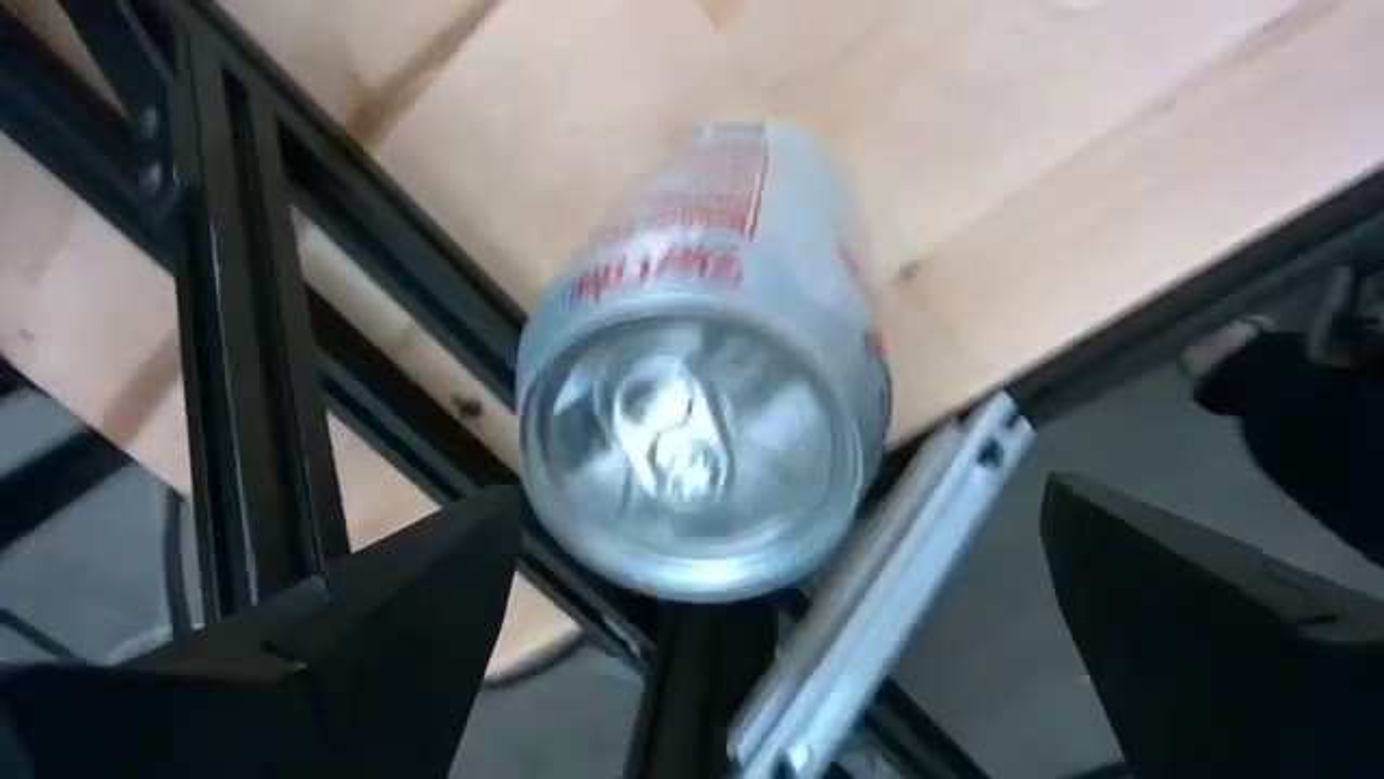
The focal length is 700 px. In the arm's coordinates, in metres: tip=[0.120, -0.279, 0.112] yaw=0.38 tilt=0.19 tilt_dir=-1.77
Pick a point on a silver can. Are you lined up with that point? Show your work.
Silver can: at (703, 358)
Spot straight below the gripper: (762, 489)
Error right in the picture ~ -0.010 m
Error up in the picture ~ 0.021 m
Picture right, in the arm's axes = (cos(yaw), sin(yaw)) = (cos(0.38), sin(0.38)) = (0.929, 0.371)
Picture up, in the arm's axes = (-sin(yaw), cos(yaw)) = (-0.371, 0.929)
Move = error right * picture right + error up * picture up = -0.010 * (0.929, 0.371) + 0.021 * (-0.371, 0.929) = (-0.017, 0.016) m
Target = tip + move = (0.120, -0.279) + (-0.017, 0.016) = (0.103, -0.263) m
Distance to move = sqrt((-0.017)**2 + 0.016**2) = 0.023 m
Lined up (within 0.02 m)? 0.023 >= 0.02, so no
